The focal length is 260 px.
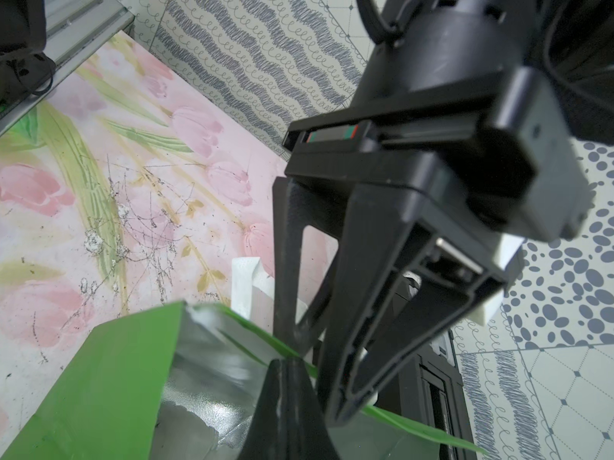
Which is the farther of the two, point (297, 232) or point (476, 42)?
point (297, 232)

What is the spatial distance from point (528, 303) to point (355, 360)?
0.565 m

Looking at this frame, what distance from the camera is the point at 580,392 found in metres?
0.418

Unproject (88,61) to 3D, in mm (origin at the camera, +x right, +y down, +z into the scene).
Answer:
(-328, -236, 351)

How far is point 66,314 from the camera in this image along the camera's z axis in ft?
0.811

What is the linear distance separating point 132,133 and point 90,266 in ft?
0.651

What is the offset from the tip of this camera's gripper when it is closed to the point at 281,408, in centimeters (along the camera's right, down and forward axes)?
(0.1, -0.4, -2.6)

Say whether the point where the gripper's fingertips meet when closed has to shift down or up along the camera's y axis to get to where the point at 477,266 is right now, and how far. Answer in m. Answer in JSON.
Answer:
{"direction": "up", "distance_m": 0.038}

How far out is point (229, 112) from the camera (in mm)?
590

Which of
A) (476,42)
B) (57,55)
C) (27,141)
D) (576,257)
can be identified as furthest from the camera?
(576,257)

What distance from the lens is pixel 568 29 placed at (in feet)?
0.342

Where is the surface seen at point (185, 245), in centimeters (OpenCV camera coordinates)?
(-18.1, 2.1, 37.0)

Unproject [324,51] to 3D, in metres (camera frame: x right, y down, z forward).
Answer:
(0.032, -0.315, 0.487)

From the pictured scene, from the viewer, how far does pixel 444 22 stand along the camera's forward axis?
0.275 feet

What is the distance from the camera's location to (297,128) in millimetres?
111

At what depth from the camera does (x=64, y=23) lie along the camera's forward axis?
344 millimetres

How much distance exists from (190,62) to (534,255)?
2.483 feet

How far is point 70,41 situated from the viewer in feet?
1.112

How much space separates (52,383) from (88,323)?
0.054 m

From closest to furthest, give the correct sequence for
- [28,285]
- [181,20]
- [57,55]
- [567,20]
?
[567,20] → [28,285] → [57,55] → [181,20]

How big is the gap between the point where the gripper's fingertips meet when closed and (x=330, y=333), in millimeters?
27

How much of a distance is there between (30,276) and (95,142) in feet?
0.586

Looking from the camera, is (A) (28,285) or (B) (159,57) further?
(B) (159,57)

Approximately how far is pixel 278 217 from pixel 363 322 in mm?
55

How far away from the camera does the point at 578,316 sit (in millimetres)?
452

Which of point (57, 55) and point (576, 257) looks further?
point (576, 257)

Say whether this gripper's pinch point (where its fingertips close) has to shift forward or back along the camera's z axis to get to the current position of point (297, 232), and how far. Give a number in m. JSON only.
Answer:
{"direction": "forward", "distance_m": 0.019}
